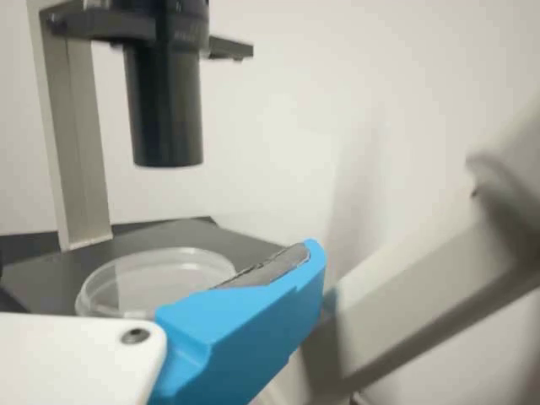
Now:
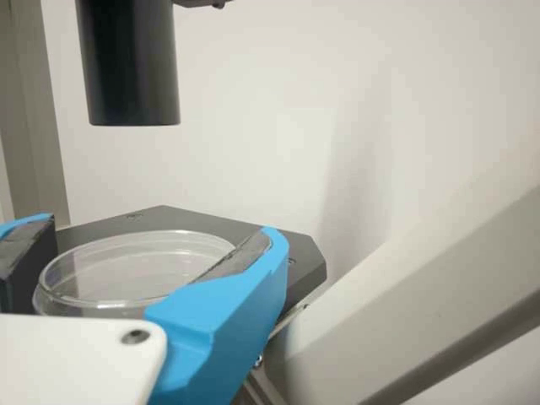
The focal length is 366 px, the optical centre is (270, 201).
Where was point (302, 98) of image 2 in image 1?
[296, 154]
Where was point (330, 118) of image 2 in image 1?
[319, 172]
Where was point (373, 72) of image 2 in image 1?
[353, 136]
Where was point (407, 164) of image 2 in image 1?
[382, 214]
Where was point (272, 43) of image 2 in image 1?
[272, 108]
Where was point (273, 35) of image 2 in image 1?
[272, 101]
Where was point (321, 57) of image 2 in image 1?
[311, 122]
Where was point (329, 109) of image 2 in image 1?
[318, 164]
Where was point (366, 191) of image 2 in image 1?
[350, 234]
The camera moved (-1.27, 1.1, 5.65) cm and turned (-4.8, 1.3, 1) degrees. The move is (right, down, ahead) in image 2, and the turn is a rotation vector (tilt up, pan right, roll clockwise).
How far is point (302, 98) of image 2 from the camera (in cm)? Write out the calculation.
In image 1: (296, 154)
Lens distortion: small
With the camera's turn undone = (296, 154) rotated by (4.8, -1.3, -1) degrees = (287, 122)
Shift in y = 122 − 98 = 24 px
Pixels from centre = 122 − 201 = -79 px
Depth = (focal length × move down − pixels from centre × move ahead) / shift = (366 × 1.1 − (-79) × 5.65) / 24 = (402.6 − (-446.35)) / 24 = 848.95 / 24 = 35.4 cm
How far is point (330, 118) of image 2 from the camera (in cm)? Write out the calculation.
In image 1: (319, 172)
Lens distortion: small
With the camera's turn undone = (319, 172) rotated by (4.8, -1.3, -1) degrees = (310, 140)
Shift in y = 140 − 118 = 22 px
Pixels from centre = 140 − 201 = -61 px
Depth = (focal length × move down − pixels from centre × move ahead) / shift = (366 × 1.1 − (-61) × 5.65) / 22 = (402.6 − (-344.65)) / 22 = 747.25 / 22 = 34.0 cm
